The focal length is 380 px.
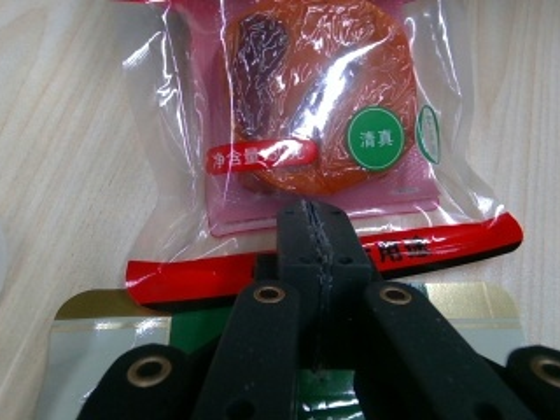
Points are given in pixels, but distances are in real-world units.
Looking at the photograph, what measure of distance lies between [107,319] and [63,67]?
0.091 meters

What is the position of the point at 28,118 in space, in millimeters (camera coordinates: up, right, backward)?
(30, -82, -121)

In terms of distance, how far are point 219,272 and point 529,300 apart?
0.312ft

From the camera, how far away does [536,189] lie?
133 millimetres

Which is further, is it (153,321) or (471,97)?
(471,97)

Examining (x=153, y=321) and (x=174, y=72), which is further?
(x=174, y=72)

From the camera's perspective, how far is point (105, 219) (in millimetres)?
111

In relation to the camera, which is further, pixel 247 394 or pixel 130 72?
pixel 130 72

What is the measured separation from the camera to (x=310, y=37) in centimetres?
10.8

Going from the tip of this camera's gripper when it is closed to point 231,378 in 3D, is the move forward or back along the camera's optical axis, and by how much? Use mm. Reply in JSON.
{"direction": "back", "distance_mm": 69}

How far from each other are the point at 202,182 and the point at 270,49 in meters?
0.044

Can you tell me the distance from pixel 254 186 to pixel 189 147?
0.107 feet

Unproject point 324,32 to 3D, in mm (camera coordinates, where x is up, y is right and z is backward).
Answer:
(51, 13, -108)

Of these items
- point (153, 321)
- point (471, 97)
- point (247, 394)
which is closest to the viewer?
point (247, 394)

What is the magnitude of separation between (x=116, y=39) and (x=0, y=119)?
48 millimetres

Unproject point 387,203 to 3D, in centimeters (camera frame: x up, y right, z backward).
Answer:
(0.2, 3.3, -11.9)

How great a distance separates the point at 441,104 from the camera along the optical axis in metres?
0.143

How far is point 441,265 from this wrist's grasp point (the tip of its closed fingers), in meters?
0.042

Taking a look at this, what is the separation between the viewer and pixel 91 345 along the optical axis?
0.092m

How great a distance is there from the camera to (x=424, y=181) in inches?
4.70

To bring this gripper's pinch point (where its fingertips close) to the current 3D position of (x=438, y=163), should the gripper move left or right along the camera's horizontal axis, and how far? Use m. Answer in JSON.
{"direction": "right", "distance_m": 0.047}

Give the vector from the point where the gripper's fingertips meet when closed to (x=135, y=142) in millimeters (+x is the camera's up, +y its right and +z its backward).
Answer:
(29, -55, -9)

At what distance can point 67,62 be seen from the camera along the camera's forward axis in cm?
13.2

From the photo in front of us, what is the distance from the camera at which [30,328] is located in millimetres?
98

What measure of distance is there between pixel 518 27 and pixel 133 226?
6.94 inches

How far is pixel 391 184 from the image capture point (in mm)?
114

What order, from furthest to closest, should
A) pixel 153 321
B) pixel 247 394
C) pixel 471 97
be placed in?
1. pixel 471 97
2. pixel 153 321
3. pixel 247 394
